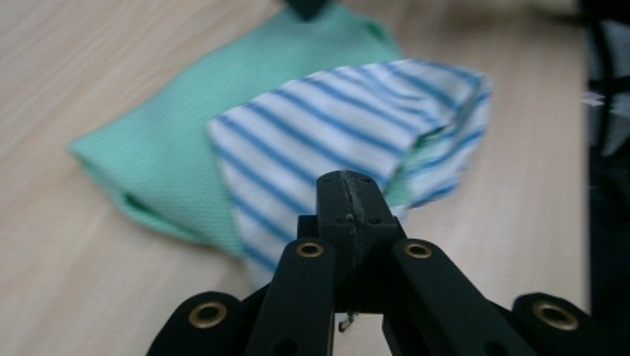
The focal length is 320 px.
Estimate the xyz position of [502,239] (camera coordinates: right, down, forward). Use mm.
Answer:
(97, 32, 166)

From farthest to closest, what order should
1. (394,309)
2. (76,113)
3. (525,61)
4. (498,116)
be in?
(525,61)
(498,116)
(76,113)
(394,309)

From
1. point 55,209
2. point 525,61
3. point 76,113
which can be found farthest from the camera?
point 525,61

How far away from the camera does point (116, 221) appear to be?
151 mm

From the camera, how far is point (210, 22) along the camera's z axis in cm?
22.0

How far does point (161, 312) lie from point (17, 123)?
0.131 m

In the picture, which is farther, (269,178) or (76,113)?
(76,113)

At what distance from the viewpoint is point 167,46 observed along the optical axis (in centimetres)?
20.6

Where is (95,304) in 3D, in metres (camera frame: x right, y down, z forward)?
(-0.092, 0.053, 0.134)

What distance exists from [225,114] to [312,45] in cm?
7.7

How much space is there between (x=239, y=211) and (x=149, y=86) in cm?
10.6

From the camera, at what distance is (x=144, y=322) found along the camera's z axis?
0.133m

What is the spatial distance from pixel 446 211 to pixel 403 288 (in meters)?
0.117

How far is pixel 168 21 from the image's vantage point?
21.7 centimetres

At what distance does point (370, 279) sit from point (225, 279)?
87mm

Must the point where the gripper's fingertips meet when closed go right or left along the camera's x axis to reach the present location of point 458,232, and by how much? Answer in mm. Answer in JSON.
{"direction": "right", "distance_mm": 64}

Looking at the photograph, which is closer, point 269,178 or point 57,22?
point 269,178

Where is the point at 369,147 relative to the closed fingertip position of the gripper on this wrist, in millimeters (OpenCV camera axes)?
(15, -22, 34)

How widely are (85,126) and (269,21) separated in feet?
0.416

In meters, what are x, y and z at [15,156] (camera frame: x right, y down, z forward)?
(-0.151, -0.011, 0.161)

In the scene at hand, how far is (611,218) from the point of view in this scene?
0.238 m

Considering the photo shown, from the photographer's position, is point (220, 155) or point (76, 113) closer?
point (220, 155)

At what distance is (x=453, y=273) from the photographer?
0.063 m

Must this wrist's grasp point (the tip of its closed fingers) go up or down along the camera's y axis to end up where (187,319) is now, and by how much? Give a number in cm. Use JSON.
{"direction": "down", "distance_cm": 1.7}

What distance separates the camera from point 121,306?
0.443 feet

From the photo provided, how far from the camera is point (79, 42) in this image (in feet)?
0.658

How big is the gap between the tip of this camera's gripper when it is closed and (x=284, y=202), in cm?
3.9
